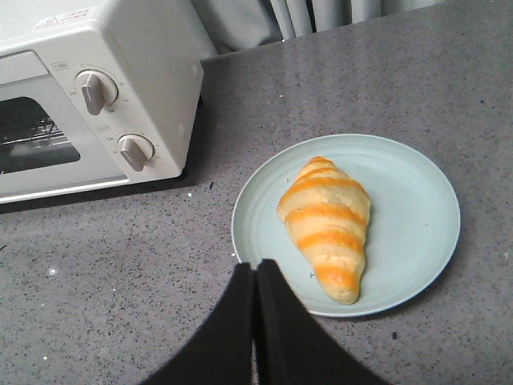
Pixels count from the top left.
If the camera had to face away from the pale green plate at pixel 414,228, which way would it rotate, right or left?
left
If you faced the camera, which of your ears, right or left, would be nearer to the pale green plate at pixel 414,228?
left
